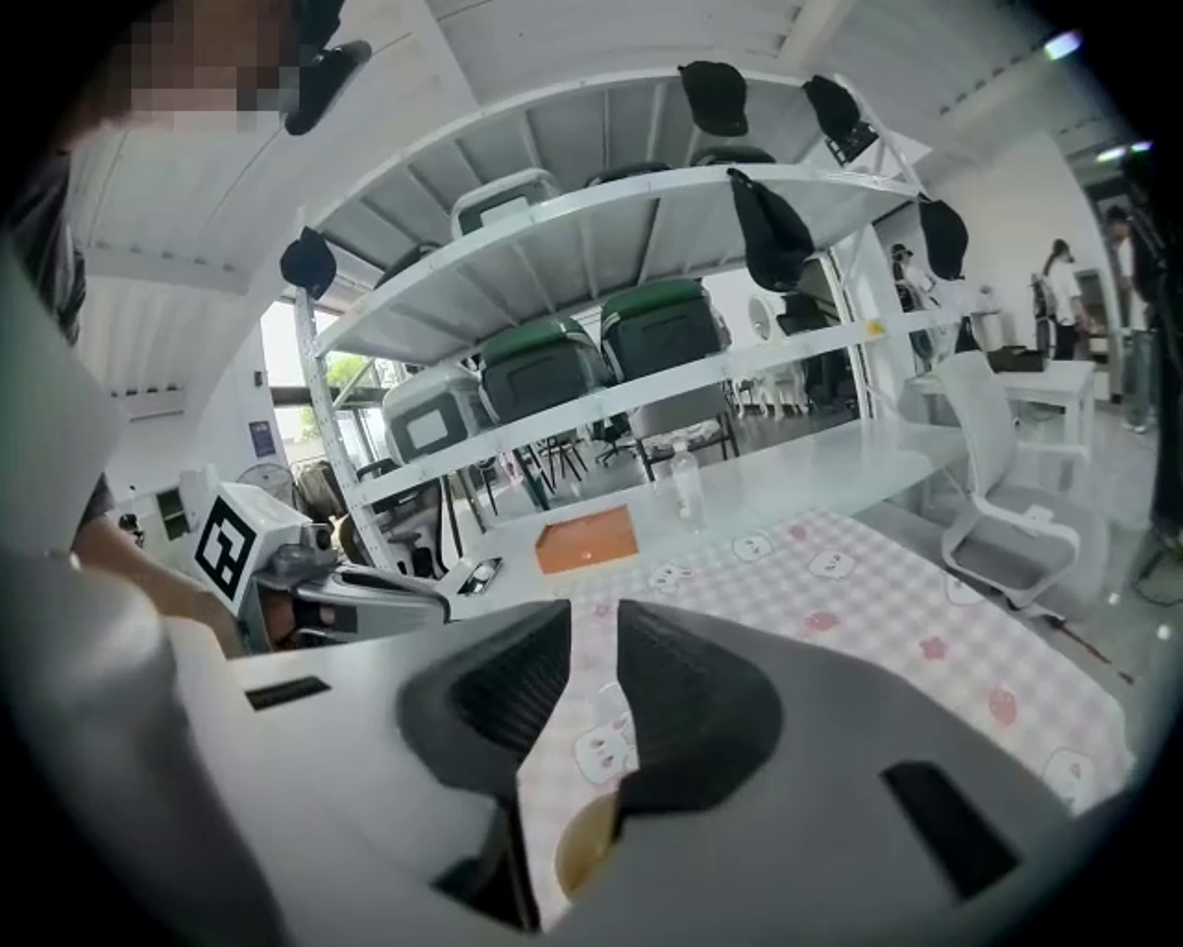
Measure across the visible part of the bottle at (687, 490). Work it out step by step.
Physical span ≈ 22.3 cm
Opposite edges: (680, 439), (694, 530)
Span in the image = √((694 − 680)² + (530 − 439)²) = 92 px
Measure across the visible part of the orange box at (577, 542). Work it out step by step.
Physical span ≈ 23.8 cm
Opposite edges: (536, 553), (631, 529)
Span in the image = √((631 − 536)² + (553 − 529)²) = 98 px
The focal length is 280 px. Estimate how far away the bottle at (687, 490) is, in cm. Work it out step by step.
Depth = focal length × physical span ÷ span in the image = 280 × 22.3 ÷ 92 = 67.9 cm
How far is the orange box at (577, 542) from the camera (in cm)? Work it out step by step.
Depth = focal length × physical span ÷ span in the image = 280 × 23.8 ÷ 98 = 68.0 cm
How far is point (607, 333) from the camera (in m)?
0.66
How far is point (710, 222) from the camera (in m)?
0.62
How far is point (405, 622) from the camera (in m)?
0.15
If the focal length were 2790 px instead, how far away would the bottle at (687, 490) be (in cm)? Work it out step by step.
Depth = focal length × physical span ÷ span in the image = 2790 × 22.3 ÷ 92 = 676.3 cm
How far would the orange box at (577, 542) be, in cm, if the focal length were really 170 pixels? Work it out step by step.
Depth = focal length × physical span ÷ span in the image = 170 × 23.8 ÷ 98 = 41.3 cm
